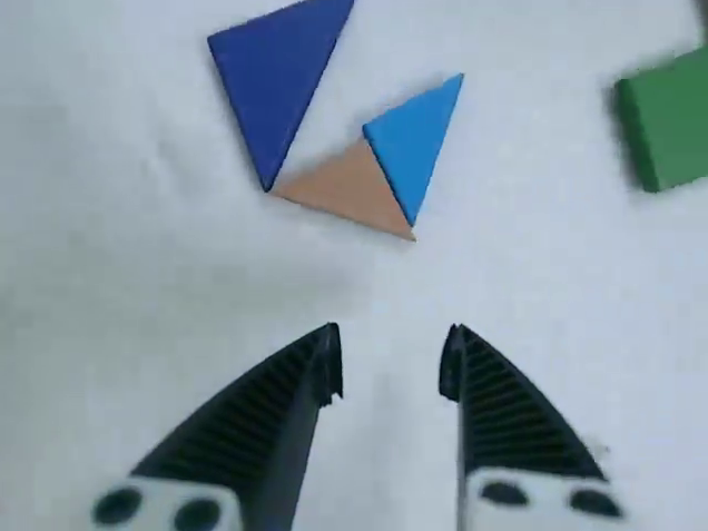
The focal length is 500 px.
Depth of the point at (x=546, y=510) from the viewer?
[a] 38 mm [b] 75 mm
[b] 75 mm
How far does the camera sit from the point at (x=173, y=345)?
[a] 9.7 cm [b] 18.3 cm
[b] 18.3 cm
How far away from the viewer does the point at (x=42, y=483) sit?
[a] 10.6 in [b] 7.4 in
[b] 7.4 in
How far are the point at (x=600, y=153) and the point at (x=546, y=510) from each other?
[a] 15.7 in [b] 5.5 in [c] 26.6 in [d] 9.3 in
[b] 5.5 in
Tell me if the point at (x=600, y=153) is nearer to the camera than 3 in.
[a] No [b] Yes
[a] No
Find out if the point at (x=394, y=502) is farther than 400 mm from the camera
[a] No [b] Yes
[a] No
